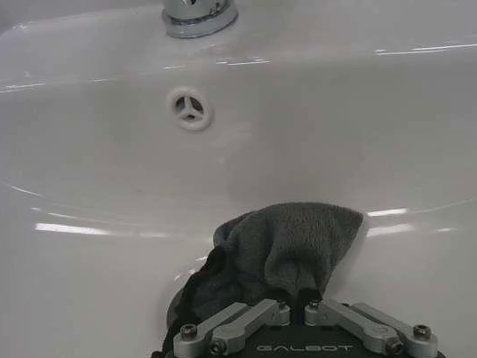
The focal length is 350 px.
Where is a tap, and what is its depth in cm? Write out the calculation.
Location: (187, 18)
Endpoints: (162, 19), (235, 19)
Size in pixels = 235 − 162 = 73 px
Actual size ≈ 4.9 cm
Distance = focal length × actual size / size in pixels = 350 × 4.9 / 73 = 23.5 cm
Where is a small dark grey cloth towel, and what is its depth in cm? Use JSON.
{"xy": [289, 246], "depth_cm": 18.2}
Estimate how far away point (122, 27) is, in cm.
25.9
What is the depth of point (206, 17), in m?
0.22
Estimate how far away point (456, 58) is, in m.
0.18
